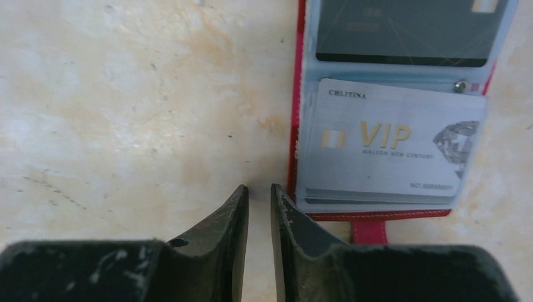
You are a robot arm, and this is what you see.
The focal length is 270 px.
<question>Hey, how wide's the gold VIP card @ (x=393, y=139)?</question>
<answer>The true width of the gold VIP card @ (x=393, y=139) is 5.9 centimeters.</answer>
